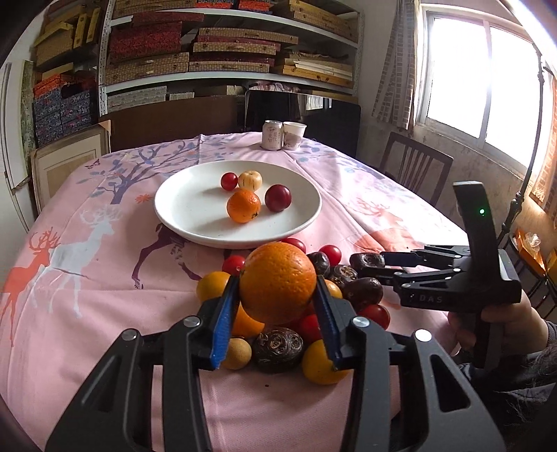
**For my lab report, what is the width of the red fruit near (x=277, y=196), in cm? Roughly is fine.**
4

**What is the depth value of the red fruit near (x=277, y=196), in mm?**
314

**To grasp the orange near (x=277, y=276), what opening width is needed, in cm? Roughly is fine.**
4

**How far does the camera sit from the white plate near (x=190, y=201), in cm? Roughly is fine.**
33

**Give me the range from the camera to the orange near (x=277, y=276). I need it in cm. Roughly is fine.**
10

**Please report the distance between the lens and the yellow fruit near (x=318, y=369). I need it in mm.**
120

